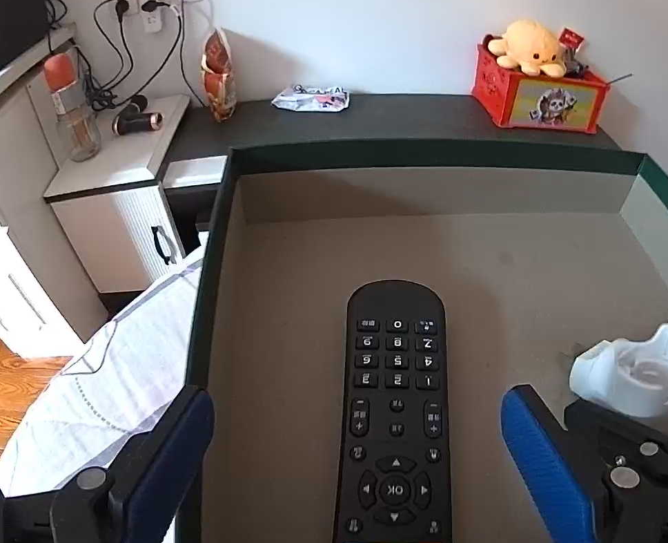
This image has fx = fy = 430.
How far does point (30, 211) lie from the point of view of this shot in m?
0.746 m
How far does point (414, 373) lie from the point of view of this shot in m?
0.173 m
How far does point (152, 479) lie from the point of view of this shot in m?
0.074 m
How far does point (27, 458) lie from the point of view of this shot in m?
0.157 m
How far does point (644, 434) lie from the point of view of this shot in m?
0.111 m
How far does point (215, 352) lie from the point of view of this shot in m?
0.164 m
